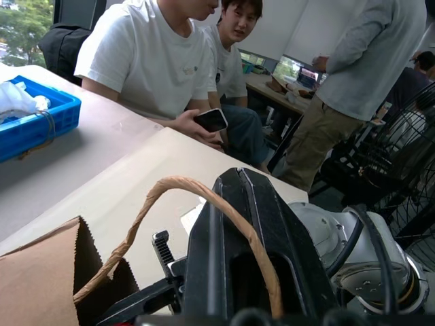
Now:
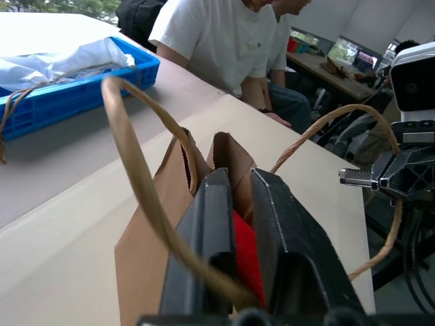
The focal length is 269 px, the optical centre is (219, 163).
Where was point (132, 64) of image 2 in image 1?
[45, 108]
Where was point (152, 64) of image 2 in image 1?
[70, 106]
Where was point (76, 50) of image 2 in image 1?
out of view
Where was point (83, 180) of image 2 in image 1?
out of view
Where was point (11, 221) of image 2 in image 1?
out of view
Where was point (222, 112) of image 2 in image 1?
[157, 149]
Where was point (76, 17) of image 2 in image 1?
out of view
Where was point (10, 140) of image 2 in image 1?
out of view
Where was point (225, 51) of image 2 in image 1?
[161, 80]
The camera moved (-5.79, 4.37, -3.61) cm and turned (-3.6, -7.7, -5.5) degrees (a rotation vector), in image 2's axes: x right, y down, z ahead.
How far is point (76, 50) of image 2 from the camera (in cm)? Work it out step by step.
Match in image 1: out of view, so can't triangulate
Depth by eye ~ 40.2 cm
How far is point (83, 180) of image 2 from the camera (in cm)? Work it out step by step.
Match in image 1: out of view, so can't triangulate
Depth by eye ~ 32.8 cm
